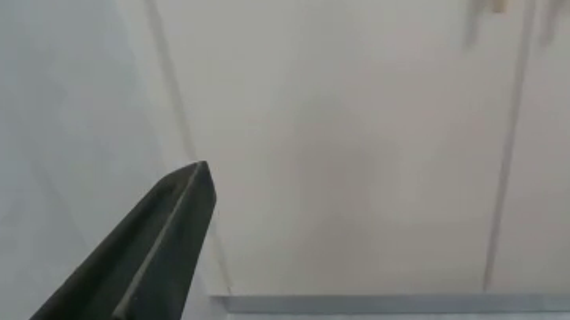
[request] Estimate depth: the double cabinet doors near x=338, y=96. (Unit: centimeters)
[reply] Seen from the camera, the double cabinet doors near x=338, y=96 lies at a depth of 60.2 centimeters.
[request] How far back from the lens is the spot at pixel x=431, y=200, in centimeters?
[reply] The spot at pixel x=431, y=200 has a depth from the camera of 66.7 centimeters.
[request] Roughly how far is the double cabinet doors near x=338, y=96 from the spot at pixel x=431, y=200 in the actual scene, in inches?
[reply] The double cabinet doors near x=338, y=96 and the spot at pixel x=431, y=200 are 7.6 inches apart.
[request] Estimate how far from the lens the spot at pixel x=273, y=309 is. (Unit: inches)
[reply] The distance from the camera to the spot at pixel x=273, y=309 is 35.0 inches.
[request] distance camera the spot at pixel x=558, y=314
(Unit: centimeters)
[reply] The spot at pixel x=558, y=314 sits 81.0 centimeters from the camera.
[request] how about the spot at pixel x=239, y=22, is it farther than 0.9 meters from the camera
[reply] no
